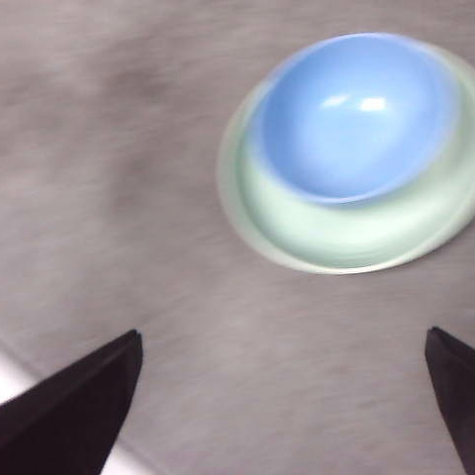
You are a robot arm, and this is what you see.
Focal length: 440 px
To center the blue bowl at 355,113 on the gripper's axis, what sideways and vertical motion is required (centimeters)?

5.9 centimeters to the right and 3.3 centimeters up

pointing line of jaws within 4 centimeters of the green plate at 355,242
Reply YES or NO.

NO

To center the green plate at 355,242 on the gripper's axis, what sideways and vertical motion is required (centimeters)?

5.3 centimeters to the right and 5.2 centimeters down

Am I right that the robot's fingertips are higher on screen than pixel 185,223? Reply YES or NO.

NO

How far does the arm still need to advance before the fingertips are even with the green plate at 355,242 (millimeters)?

201 millimeters

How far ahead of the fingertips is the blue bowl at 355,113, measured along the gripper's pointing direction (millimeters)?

279 millimeters

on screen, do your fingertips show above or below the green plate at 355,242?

below

